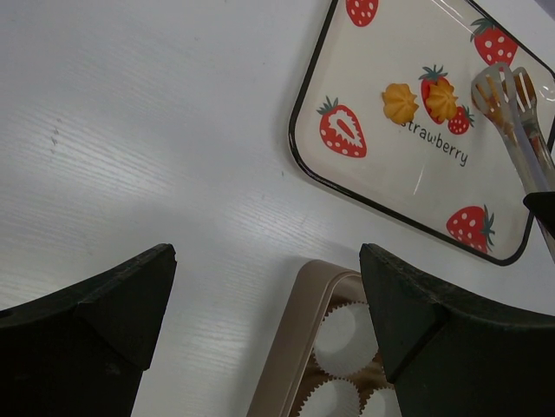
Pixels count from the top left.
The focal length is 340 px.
Relative to the jaws, the side-to-side position of the tin at (299, 347) is 2 centimeters to the right.
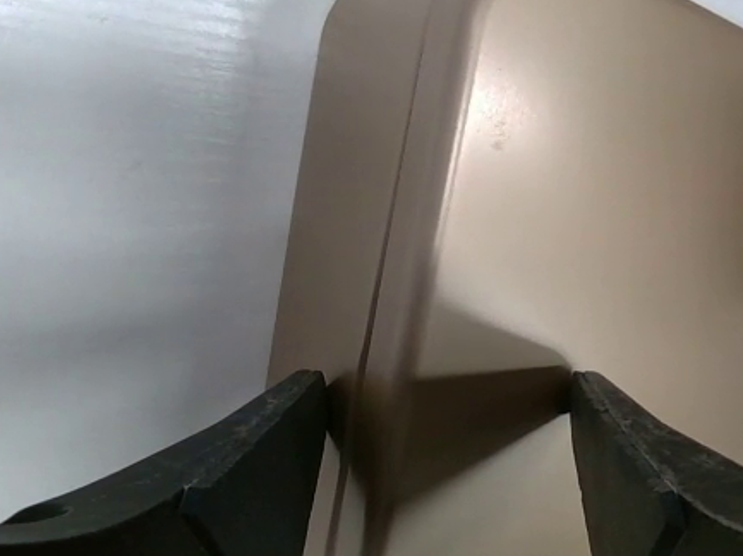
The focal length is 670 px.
Relative to the jaws, the side-to-side position of the closed gold metal tin at (606, 232) is 3 centimeters to the right.
